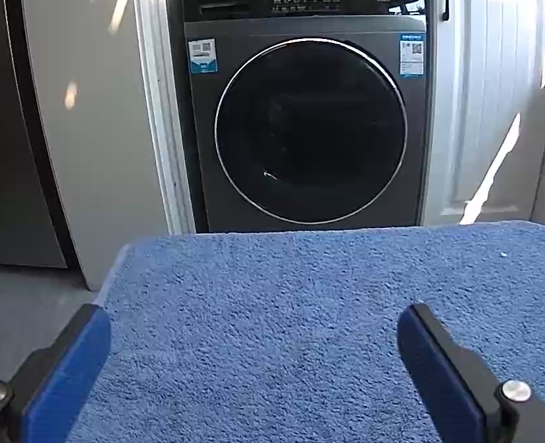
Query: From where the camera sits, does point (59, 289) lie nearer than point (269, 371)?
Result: No
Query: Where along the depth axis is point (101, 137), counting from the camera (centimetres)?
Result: 92.8 cm
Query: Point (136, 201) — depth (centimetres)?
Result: 101.3 cm
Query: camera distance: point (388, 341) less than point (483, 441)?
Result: No
